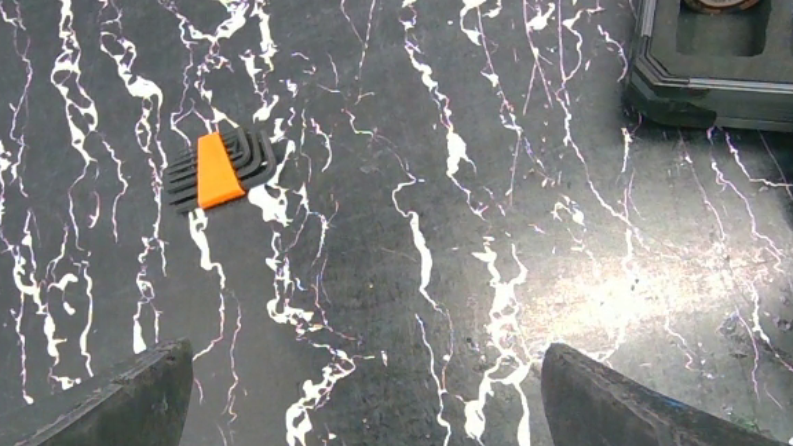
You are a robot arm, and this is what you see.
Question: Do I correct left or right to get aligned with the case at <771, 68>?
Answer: right

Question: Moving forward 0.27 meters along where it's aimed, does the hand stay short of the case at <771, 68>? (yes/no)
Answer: No

